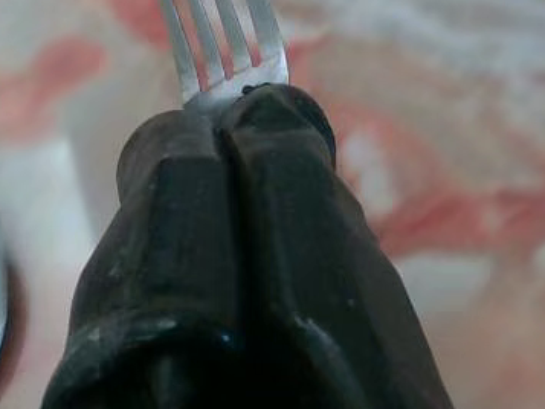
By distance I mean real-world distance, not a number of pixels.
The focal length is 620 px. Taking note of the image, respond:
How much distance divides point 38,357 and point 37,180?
0.05m

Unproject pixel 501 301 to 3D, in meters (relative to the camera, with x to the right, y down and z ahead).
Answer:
(0.051, 0.022, 0.147)

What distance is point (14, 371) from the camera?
120 millimetres

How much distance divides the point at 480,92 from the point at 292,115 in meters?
0.11

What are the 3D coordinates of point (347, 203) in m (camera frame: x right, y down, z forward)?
(0.008, 0.000, 0.073)

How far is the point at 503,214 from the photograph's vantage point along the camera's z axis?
16.1 centimetres

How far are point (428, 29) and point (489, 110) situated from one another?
0.119ft

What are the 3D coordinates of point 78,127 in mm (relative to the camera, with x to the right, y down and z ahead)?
(-53, -21, 162)

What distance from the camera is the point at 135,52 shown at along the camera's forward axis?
0.589ft

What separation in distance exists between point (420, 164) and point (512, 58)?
55 mm

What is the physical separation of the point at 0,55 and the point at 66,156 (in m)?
0.05

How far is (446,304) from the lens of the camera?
0.15 metres

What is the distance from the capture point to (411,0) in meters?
0.21

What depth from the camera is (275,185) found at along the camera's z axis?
0.228 ft

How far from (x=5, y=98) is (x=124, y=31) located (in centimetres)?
4.2

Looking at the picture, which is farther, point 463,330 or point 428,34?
point 428,34

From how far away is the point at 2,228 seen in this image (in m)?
0.14

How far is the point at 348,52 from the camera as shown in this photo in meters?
0.19

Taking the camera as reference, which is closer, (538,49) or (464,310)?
(464,310)

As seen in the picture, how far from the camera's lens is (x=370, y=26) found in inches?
7.81

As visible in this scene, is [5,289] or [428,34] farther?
[428,34]
